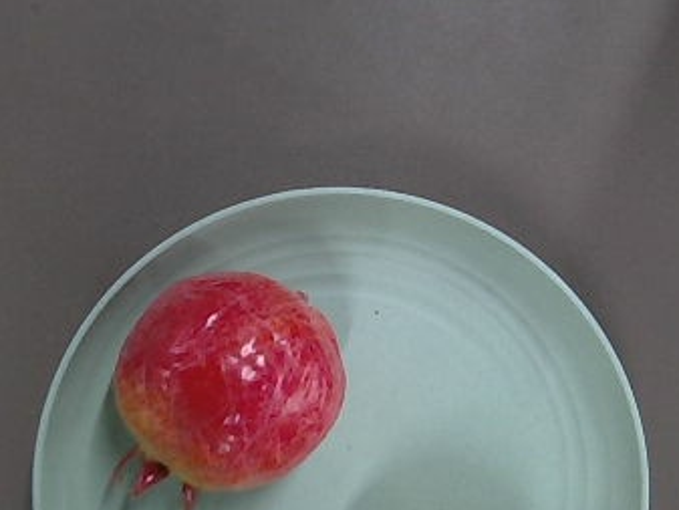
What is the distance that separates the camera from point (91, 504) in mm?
347

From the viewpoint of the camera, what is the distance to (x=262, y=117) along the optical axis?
0.373 metres

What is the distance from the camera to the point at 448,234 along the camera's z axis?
1.165 ft

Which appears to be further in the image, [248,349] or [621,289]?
[621,289]

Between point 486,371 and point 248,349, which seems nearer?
point 248,349

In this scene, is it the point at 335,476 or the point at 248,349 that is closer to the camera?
the point at 248,349

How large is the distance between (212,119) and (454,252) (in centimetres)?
10.9

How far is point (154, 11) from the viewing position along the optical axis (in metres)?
0.372

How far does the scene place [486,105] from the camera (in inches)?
14.95

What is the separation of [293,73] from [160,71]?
0.053m

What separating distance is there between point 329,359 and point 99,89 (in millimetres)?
147

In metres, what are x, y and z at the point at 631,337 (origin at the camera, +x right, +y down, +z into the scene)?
(0.117, 0.034, 0.380)

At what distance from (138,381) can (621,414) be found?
18.0 centimetres

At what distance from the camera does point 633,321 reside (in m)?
0.380

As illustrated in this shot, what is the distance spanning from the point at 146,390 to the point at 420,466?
12.5 cm

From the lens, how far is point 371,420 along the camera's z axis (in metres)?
0.366

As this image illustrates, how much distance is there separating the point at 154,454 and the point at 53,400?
53 mm

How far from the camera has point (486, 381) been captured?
0.368 meters

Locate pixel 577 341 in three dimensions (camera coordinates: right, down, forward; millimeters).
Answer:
(90, 33, 355)

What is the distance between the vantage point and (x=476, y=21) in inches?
15.00

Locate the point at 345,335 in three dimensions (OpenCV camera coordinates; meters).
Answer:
(0.002, 0.032, 0.366)
